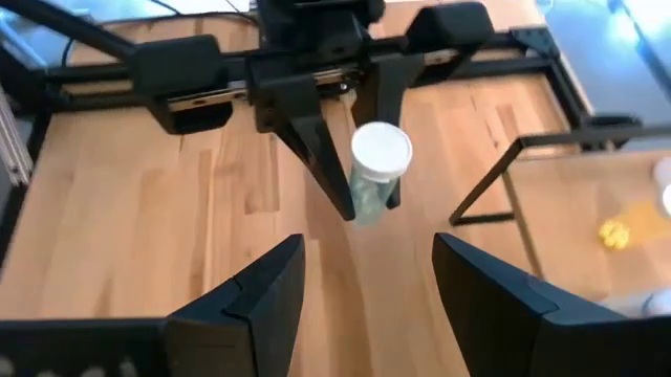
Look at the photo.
Input: Estimate the small cylindrical bottle at column 381, row 142's real width, not how big it looks in the image. I need it in cm.
Output: 2.2 centimeters.
Input: From this vantage point, how far off is the small cylindrical bottle at column 381, row 142? I need it in cm.
Output: 14.4 centimeters.
